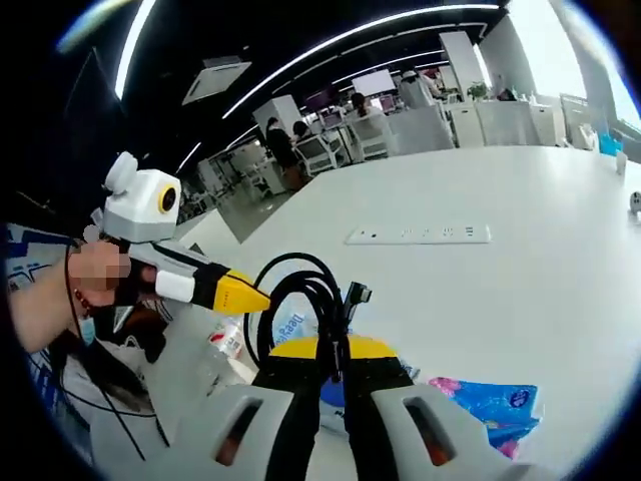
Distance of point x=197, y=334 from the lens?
0.402 metres.
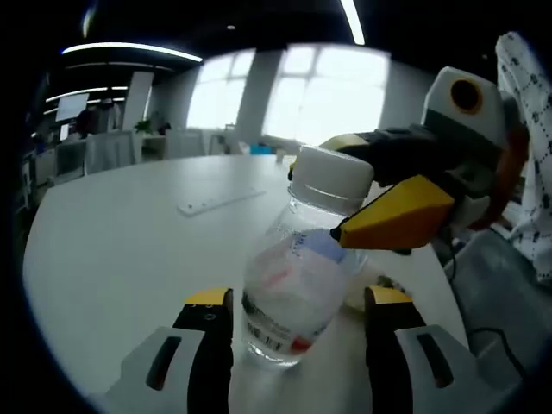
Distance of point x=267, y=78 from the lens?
2.486 metres.
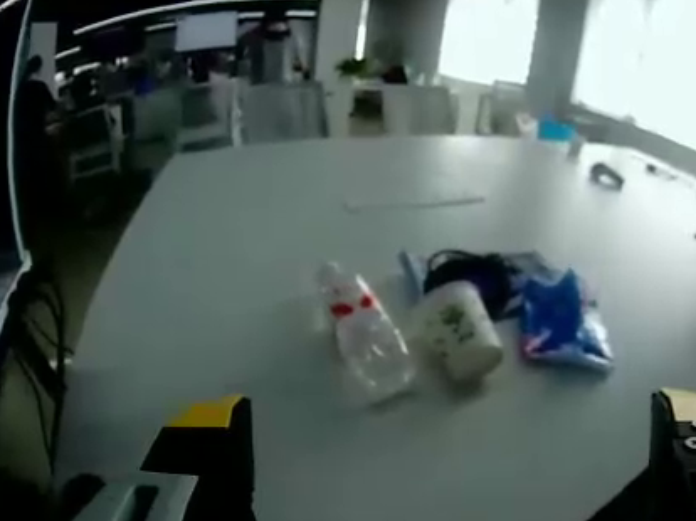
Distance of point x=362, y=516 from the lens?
0.213 metres.
